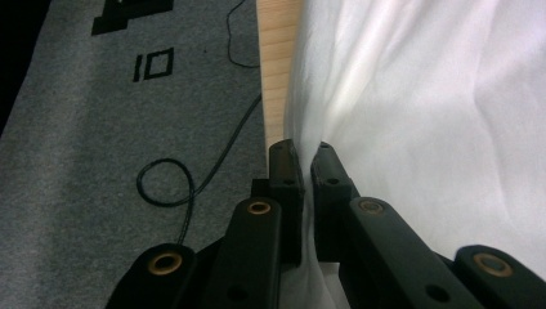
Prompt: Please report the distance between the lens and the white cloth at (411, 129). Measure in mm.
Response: approx. 140 mm

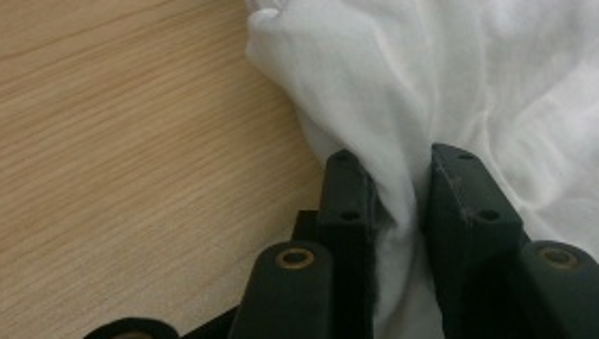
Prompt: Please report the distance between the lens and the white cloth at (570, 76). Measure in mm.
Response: approx. 115 mm

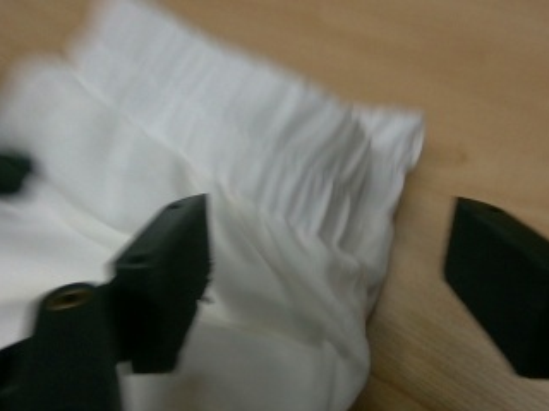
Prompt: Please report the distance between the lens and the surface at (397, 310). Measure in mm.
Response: approx. 127 mm

